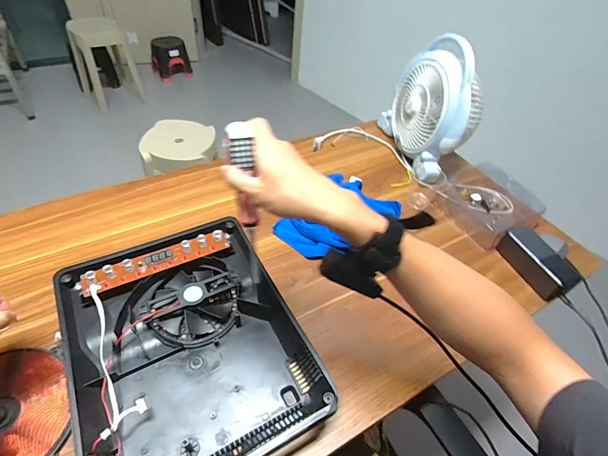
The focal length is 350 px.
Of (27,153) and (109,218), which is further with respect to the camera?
(27,153)

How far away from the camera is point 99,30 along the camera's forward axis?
2.130 m

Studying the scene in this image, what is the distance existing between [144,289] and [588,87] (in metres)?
0.712

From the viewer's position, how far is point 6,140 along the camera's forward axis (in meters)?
2.021

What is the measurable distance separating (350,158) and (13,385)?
72.9 cm

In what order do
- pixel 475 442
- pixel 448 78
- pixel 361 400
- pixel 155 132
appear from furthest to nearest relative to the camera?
pixel 155 132, pixel 448 78, pixel 475 442, pixel 361 400

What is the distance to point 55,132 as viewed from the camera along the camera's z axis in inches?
82.59

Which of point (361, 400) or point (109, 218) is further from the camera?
point (109, 218)

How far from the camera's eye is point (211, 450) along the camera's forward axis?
1.318 ft

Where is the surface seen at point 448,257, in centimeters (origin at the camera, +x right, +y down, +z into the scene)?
(14.7, 3.0, 35.8)

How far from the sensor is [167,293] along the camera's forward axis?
50.8 centimetres

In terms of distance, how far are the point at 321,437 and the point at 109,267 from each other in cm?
36.8

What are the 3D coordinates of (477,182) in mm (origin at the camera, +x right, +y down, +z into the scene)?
(429, -113, 869)

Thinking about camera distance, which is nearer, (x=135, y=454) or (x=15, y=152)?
(x=135, y=454)

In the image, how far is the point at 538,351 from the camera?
1.034ft

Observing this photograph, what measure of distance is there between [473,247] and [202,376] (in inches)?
21.12

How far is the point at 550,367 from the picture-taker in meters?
0.306

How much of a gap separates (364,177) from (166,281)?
0.494m

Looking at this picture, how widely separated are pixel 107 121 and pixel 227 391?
2238mm

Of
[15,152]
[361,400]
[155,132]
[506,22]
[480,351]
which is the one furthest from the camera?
[15,152]

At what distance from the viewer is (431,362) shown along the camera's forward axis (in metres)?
0.488

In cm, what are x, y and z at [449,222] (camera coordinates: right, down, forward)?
(29.9, -1.2, 72.2)

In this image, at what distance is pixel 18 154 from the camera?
206.0 cm
